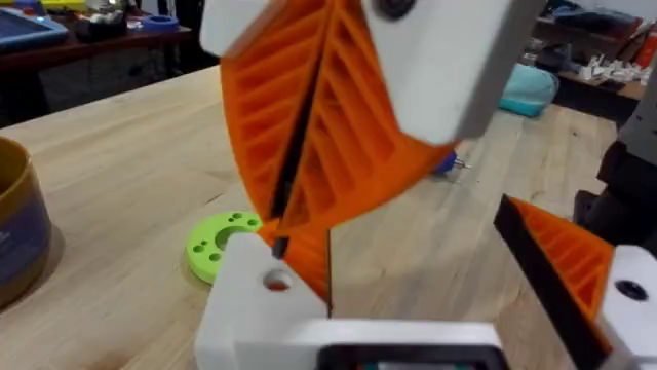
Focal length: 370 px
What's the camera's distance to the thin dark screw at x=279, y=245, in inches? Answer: approximately 6 in
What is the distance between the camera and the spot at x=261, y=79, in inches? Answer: approximately 5 in
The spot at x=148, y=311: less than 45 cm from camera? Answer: yes
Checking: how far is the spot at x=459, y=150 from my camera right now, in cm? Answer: approximately 61 cm
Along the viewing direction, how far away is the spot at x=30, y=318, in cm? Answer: approximately 29 cm
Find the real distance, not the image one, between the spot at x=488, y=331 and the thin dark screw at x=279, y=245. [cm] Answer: approximately 8 cm
